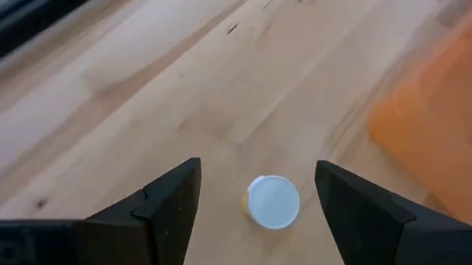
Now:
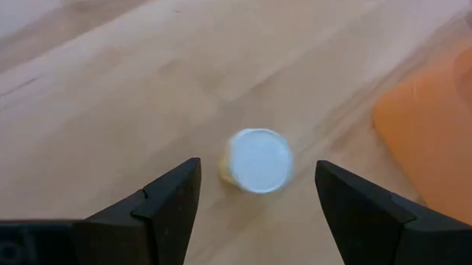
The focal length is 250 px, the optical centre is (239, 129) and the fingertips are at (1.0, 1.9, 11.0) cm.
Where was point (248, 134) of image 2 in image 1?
[261, 182]
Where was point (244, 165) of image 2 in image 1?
[260, 208]
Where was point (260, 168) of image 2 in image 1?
[274, 208]
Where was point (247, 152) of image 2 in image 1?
[261, 196]
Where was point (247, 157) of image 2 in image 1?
[262, 200]
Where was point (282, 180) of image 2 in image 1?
[293, 215]
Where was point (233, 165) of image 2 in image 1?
[252, 210]
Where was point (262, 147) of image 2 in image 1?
[273, 190]
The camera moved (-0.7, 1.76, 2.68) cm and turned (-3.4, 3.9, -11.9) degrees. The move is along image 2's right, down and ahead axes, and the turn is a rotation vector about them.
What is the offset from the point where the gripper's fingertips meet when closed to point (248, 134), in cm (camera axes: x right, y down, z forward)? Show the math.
Same point in image 1: (261, 182)
Lens distortion: small
Without the rotation = (261, 182) rotated by (3.4, -3.9, 11.9) degrees = (234, 168)
Disparity in y = 168 − 134 = 34 px
Pixels from centre = 168 − 129 = 39 px
Depth = (focal length × move down − pixels from centre × move ahead) / disparity = (250 × 1.76 − 39 × 2.68) / 34 = (440 − 104.52) / 34 = 335.48 / 34 = 9.9 cm
Right of the camera = (x − centre x) × depth / focal length = (248 − 239) × 9.9 / 250 = 0.4 cm
Down from the camera = (y − centre y) × depth / focal length = (134 − 129) × 9.9 / 250 = 0.2 cm
Offset = (right, down, depth) − fingertips = (0.4, 0.2, 9.9) − (1.0, 1.9, 11.0) = (-0.6, -1.7, -1.1) cm
Between the fingers? no
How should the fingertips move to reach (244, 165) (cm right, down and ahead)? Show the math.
Same point in image 1: (260, 208)
Lens distortion: small
Without the rotation = (260, 208) rotated by (3.4, -3.9, 11.9) degrees = (228, 193)
Disparity in y = 193 − 165 = 28 px
Pixels from centre = 193 − 129 = 64 px
Depth = (focal length × move down − pixels from centre × move ahead) / disparity = (250 × 1.76 − 64 × 2.68) / 28 = (440 − 171.52) / 28 = 268.48 / 28 = 9.6 cm
Right of the camera = (x − centre x) × depth / focal length = (244 − 239) × 9.6 / 250 = 0.2 cm
Down from the camera = (y − centre y) × depth / focal length = (165 − 129) × 9.6 / 250 = 1.4 cm
Offset = (right, down, depth) − fingertips = (0.2, 1.4, 9.6) − (1.0, 1.9, 11.0) = (-0.8, -0.5, -1.4) cm
Between the fingers? yes
